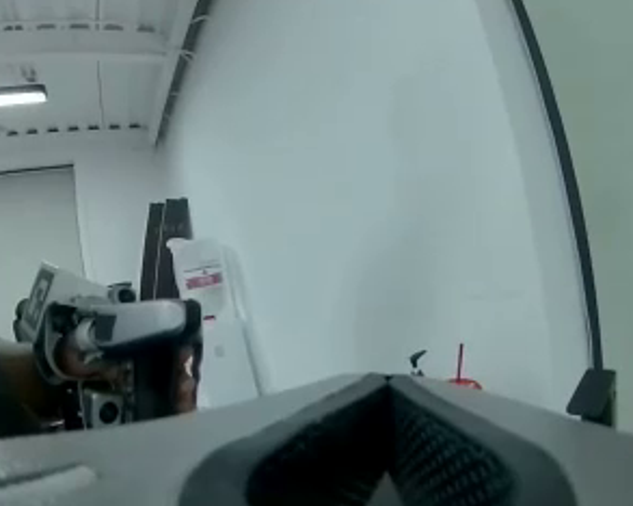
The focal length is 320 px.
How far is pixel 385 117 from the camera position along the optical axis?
0.669 m

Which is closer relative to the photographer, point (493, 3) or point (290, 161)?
point (493, 3)

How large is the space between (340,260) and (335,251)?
3.1 cm

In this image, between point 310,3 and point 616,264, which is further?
point 310,3

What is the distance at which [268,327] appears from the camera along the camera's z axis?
1.495 m

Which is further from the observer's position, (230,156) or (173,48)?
(173,48)

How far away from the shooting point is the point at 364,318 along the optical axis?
0.870 m

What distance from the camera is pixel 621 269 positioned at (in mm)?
407

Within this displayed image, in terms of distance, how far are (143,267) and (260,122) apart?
1.860 meters

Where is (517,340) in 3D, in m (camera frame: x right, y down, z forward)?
(0.342, 0.162, 0.493)

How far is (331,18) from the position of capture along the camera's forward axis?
77.2cm

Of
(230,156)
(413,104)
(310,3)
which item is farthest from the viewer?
(230,156)

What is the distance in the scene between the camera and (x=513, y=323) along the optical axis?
0.495m

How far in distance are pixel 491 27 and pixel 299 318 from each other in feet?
3.511

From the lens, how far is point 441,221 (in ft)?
1.939

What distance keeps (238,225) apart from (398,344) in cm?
107.0

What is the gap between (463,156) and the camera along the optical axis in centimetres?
52.1

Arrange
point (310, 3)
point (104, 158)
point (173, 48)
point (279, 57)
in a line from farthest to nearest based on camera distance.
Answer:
point (104, 158) > point (173, 48) > point (279, 57) > point (310, 3)

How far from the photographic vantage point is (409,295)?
27.83 inches

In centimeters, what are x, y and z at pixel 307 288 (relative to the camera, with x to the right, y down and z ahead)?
(-3.0, 12.0, 110.8)

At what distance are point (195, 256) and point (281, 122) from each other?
0.948m

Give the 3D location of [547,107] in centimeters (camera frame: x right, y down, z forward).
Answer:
(41.0, -26.3, 45.5)

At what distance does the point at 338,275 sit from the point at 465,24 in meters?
0.703
